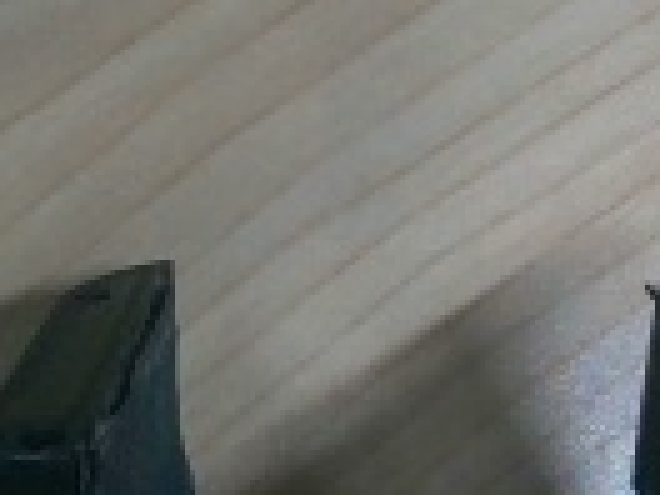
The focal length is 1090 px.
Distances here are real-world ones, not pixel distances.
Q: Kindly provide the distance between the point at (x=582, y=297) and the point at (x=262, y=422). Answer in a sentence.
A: In the real scene, the point at (x=582, y=297) and the point at (x=262, y=422) are separated by 0.038 meters, point to point.
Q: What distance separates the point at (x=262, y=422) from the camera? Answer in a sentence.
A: The distance from the camera to the point at (x=262, y=422) comes out to 0.112 meters.
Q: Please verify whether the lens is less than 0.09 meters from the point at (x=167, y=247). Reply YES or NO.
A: NO
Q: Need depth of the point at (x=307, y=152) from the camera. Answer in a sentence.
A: The depth of the point at (x=307, y=152) is 0.120 meters.
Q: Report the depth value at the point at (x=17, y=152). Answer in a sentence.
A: The z-distance from the camera to the point at (x=17, y=152) is 0.115 meters.
